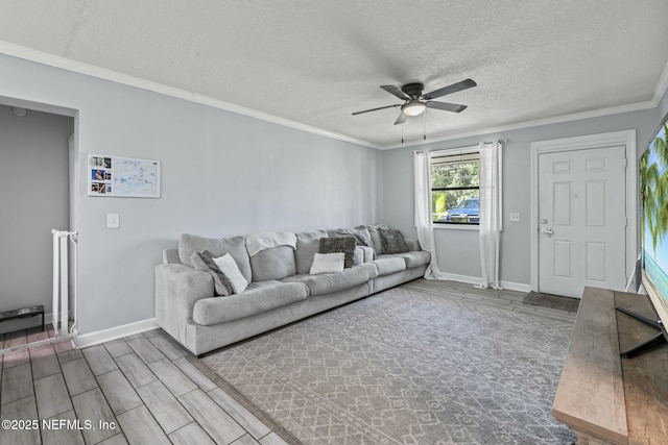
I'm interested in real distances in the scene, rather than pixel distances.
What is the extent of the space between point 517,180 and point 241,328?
14.1 ft

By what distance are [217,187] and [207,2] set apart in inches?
82.0

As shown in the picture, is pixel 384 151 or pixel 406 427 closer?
pixel 406 427

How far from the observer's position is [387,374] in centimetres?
230

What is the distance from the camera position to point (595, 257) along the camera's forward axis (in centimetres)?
404

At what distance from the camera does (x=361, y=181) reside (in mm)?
5902

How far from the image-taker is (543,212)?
4.41 metres

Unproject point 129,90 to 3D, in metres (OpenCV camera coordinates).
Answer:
(-1.98, -1.29, 3.02)

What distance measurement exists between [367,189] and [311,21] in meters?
4.07

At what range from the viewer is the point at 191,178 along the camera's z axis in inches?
136

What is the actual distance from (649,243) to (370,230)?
3.98 meters

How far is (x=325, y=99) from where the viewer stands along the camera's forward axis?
142 inches

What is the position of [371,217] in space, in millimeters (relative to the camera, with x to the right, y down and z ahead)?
(732, -103, 6133)

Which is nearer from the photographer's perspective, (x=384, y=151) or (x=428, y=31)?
(x=428, y=31)

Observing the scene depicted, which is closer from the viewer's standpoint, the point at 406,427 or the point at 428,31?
the point at 406,427

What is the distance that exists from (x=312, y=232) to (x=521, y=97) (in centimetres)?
309

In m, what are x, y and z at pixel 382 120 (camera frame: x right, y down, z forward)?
(0.69, -1.46, 4.43)

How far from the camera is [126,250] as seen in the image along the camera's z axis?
3.01m

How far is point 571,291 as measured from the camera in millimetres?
4211

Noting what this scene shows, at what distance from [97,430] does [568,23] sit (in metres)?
3.87

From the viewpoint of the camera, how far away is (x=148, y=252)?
315cm

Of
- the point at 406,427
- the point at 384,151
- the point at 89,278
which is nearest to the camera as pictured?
the point at 406,427

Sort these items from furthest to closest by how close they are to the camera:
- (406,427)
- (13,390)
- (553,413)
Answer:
(13,390)
(406,427)
(553,413)
